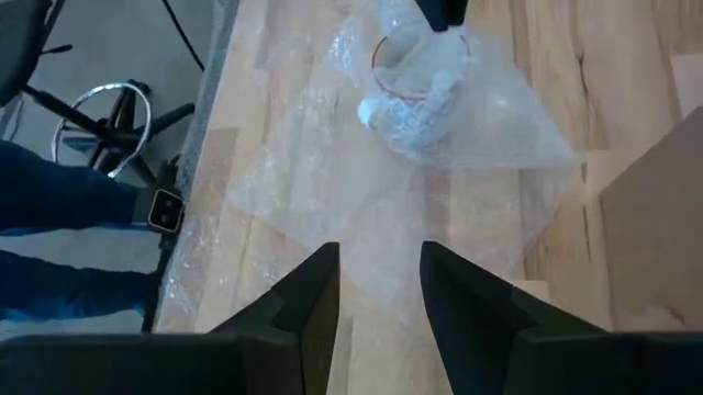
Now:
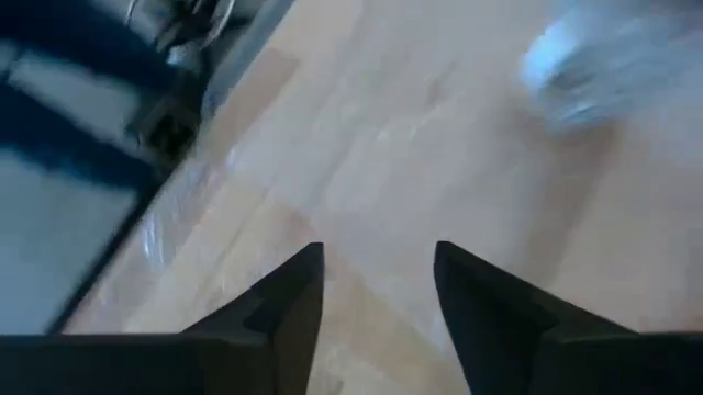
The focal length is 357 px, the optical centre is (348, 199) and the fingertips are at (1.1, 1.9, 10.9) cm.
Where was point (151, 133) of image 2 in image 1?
[152, 215]
